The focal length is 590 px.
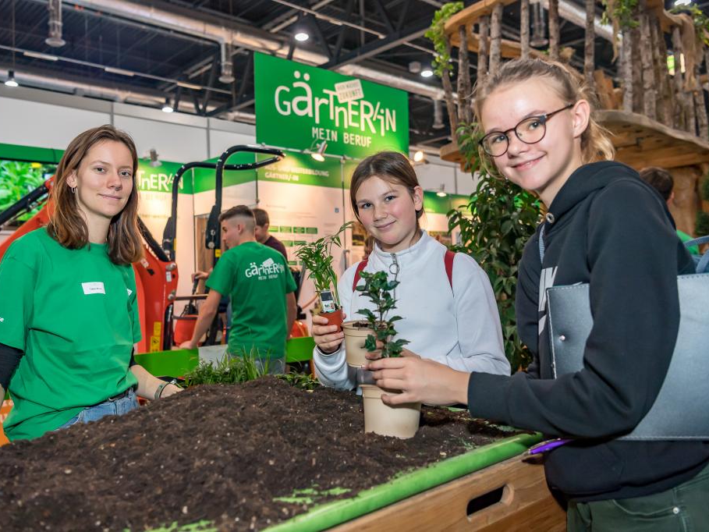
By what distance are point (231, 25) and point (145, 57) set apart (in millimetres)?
3788

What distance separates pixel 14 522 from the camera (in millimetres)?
885

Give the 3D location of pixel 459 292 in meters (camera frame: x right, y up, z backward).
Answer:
(0.32, -0.08, -1.81)

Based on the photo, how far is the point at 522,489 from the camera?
1.36 m

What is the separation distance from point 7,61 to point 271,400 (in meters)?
13.1

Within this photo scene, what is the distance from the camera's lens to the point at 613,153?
4.12 feet

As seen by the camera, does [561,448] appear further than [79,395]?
No

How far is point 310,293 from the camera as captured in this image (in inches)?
310

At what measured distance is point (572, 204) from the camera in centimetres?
106

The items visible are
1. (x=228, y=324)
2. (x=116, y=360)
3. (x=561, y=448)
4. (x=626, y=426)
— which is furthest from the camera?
(x=228, y=324)

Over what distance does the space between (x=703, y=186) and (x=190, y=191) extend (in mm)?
5896

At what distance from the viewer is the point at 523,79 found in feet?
3.71

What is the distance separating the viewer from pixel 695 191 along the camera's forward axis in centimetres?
568

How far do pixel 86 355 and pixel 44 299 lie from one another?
19 centimetres

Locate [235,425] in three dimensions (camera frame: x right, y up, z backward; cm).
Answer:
(-26, -35, -128)

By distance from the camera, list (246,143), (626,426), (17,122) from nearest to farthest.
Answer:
(626,426), (17,122), (246,143)

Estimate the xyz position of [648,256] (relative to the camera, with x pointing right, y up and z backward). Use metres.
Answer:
(0.42, 0.01, -0.86)

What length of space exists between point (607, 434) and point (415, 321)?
0.91 metres

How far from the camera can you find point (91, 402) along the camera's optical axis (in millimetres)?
1568

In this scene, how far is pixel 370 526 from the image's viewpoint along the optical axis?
1.00m

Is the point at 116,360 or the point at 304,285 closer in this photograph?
the point at 116,360

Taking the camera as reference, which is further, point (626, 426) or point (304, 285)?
point (304, 285)

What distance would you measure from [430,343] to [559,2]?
8.35 meters
